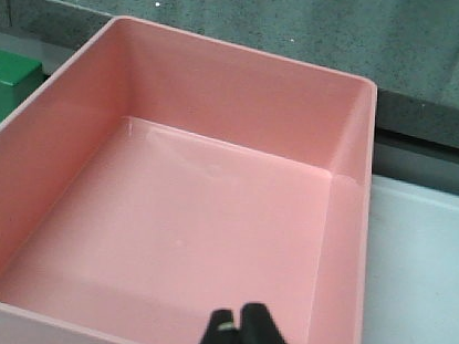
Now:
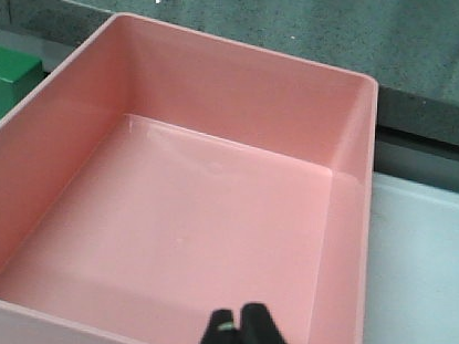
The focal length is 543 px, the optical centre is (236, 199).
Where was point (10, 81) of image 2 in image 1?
[10, 83]
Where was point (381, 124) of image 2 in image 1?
[379, 126]
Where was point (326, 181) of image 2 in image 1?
[325, 184]
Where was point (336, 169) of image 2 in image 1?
[335, 172]
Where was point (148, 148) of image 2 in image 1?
[148, 151]
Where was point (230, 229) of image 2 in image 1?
[230, 231]
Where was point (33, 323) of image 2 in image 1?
[33, 325]
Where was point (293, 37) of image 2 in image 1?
[292, 39]
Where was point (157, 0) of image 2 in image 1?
[157, 3]
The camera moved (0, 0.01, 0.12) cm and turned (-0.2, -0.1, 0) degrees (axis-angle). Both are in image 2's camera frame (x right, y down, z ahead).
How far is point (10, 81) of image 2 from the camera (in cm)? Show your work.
Same point in image 1: (10, 83)
Lens distortion: small
Without the rotation = (10, 83) rotated by (0.2, 0.1, 0) degrees = (11, 81)
Disparity in x = 11 - 10 = 1 px, too small to triangulate
Depth by eye ≈ 47.8 cm
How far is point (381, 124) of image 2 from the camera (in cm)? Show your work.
Same point in image 1: (379, 126)
Lens distortion: small
Without the rotation = (379, 126) rotated by (0.2, 0.1, 0) degrees = (380, 124)
Disparity in x = 380 - 381 = -1 px, too small to triangulate
Depth by eye ≈ 51.5 cm
